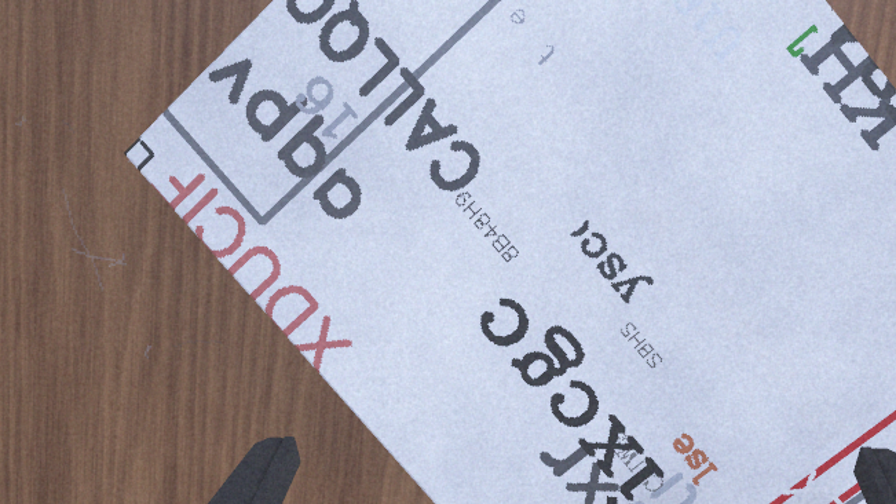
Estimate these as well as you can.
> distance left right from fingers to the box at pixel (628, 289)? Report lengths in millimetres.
11 mm right
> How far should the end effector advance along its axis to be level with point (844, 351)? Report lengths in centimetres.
Roughly 4.8 cm
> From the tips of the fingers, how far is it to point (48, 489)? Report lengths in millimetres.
Roughly 227 mm
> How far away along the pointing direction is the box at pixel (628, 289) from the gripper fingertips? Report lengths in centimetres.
Roughly 5.6 cm
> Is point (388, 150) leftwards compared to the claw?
Yep
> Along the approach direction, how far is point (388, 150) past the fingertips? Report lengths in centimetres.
Roughly 7.1 cm
